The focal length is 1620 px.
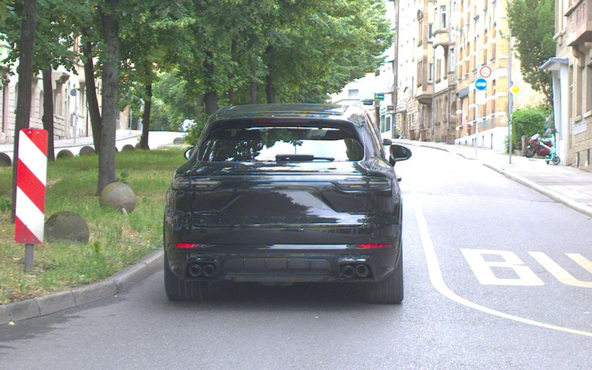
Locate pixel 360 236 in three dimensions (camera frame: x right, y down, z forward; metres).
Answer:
(0.48, 0.38, 12.16)

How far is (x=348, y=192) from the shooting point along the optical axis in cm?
1220

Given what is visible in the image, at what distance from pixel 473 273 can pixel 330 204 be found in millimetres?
4465

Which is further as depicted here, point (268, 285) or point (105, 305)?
point (105, 305)

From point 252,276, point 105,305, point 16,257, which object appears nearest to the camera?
point 252,276

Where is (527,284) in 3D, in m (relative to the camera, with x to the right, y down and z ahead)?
(2.19, 0.94, 15.44)

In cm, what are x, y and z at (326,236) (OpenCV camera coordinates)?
(23, 38, 1219)

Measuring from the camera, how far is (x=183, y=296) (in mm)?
12844

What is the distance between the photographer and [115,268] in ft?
48.4

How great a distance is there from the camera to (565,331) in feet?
40.3

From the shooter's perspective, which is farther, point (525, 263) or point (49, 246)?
point (525, 263)

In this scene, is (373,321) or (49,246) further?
(49,246)

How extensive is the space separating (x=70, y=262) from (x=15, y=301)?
2.31 meters

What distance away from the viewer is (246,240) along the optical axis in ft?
40.2

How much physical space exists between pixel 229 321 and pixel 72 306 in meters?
1.38

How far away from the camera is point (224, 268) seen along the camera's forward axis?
12.3 meters

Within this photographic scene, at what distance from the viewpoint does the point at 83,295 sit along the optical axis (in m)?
13.3

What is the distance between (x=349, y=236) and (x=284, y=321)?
2.82 feet

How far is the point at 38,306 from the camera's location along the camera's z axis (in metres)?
12.5

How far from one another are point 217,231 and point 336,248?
91 centimetres

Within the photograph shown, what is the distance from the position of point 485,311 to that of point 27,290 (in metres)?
3.71

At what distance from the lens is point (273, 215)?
1222 centimetres

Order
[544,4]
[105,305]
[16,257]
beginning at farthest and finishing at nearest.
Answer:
[544,4] > [16,257] > [105,305]
